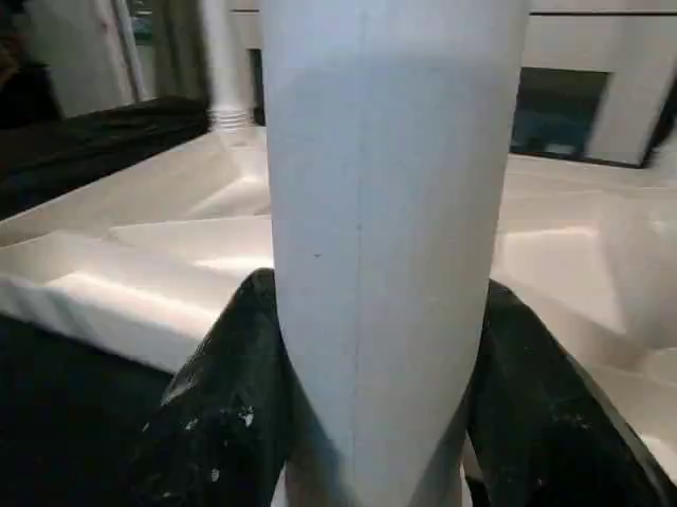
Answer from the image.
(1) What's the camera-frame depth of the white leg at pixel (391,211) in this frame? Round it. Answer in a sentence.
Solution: From where the picture was taken, the white leg at pixel (391,211) is about 7 centimetres away.
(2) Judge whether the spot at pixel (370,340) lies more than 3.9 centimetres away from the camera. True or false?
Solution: true
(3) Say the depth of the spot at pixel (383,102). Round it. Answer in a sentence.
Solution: The camera is separated from the spot at pixel (383,102) by 7 centimetres.
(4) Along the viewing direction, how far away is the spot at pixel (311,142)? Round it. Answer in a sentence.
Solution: Looking through the camera, the spot at pixel (311,142) is about 7 centimetres away.
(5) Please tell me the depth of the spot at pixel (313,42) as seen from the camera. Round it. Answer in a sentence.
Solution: Along the camera's viewing axis, the spot at pixel (313,42) is 6 centimetres out.
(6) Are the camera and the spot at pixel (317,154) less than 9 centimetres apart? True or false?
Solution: true
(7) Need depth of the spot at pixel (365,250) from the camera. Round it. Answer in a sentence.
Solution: The distance between the camera and the spot at pixel (365,250) comes out to 7 centimetres.
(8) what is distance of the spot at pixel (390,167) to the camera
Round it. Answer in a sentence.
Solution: The distance from the camera to the spot at pixel (390,167) is 7 centimetres.
